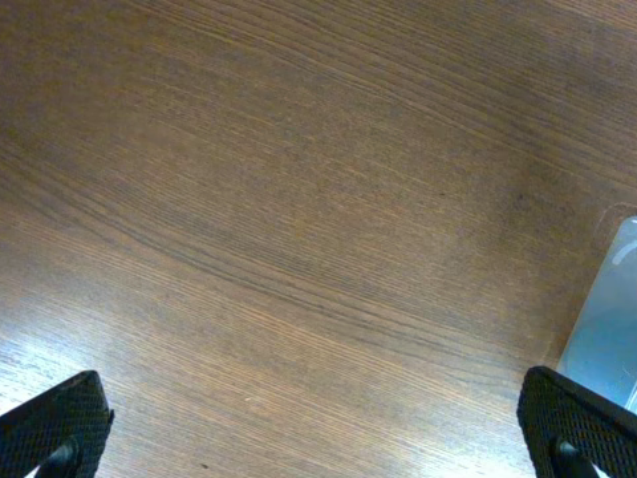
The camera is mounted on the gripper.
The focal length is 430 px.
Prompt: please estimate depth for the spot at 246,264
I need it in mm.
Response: About 317mm.

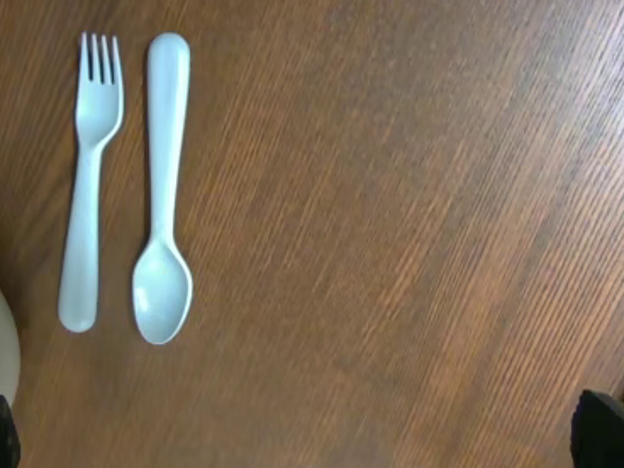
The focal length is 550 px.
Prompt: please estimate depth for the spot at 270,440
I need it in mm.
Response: About 312mm.

